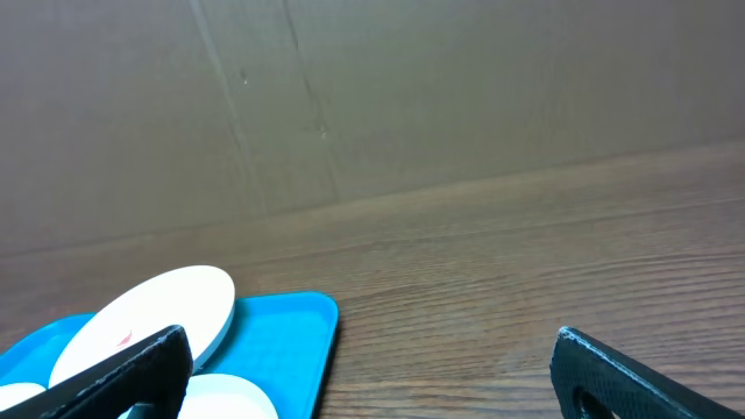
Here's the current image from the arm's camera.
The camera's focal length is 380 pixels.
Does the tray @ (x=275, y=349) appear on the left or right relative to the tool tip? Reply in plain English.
From the hand's current position, the tray @ (x=275, y=349) is to the left.
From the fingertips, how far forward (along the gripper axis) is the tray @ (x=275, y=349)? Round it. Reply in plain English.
The along-axis distance from the fingertips to the tray @ (x=275, y=349) works out to 20 cm.
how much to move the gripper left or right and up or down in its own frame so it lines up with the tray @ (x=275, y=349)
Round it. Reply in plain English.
The sideways and vertical offset from the gripper's axis to the tray @ (x=275, y=349) is 9 cm to the left and 20 cm down.
